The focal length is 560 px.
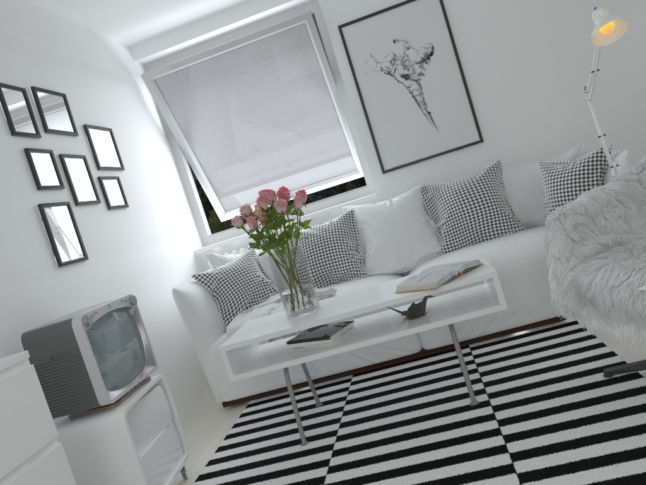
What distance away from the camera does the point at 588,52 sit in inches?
145

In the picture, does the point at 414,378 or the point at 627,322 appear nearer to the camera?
the point at 627,322

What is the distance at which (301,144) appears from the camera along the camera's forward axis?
438 cm

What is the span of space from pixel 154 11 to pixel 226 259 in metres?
1.68

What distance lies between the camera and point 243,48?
3.95 meters

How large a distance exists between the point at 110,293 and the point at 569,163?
2.58 m

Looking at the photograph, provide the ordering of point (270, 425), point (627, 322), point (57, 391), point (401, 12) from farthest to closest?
point (401, 12), point (270, 425), point (57, 391), point (627, 322)

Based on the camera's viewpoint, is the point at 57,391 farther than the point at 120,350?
No

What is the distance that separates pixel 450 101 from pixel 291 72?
1.15 m

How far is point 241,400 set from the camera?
321 cm

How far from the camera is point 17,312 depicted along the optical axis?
2281 mm

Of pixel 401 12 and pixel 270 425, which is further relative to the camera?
pixel 401 12

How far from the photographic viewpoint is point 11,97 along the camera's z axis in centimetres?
262

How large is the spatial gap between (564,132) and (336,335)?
235 cm

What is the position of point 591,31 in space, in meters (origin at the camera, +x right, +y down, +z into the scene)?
(1.76, -1.38, 3.68)

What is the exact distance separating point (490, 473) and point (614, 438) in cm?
40

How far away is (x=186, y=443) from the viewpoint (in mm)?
2502

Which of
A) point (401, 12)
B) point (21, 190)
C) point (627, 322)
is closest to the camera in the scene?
point (627, 322)

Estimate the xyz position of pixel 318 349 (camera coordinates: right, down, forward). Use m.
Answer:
(-0.02, 0.46, 2.42)

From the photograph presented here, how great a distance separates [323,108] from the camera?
13.8ft

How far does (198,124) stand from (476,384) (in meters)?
2.86

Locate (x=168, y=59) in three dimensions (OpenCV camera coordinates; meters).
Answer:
(-1.18, -1.39, 4.25)

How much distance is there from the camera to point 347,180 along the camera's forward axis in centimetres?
455
